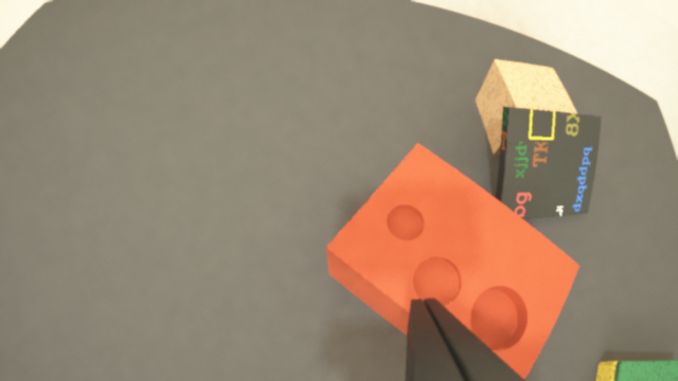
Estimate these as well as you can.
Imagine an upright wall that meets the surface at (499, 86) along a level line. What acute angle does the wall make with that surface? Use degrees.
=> 1°
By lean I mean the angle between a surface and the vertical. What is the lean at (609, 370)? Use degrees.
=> 2°
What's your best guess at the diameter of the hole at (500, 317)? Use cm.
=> 3.0 cm
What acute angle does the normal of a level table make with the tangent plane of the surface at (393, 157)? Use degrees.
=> 90°
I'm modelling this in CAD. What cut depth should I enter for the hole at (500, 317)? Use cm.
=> 1.0 cm
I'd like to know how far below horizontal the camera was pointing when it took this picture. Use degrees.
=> 64°
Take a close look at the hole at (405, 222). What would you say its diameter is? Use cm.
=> 1.8 cm
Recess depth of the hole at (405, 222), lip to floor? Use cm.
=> 0.4 cm
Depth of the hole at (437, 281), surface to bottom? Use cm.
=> 0.3 cm
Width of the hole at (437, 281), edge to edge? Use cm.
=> 2.3 cm
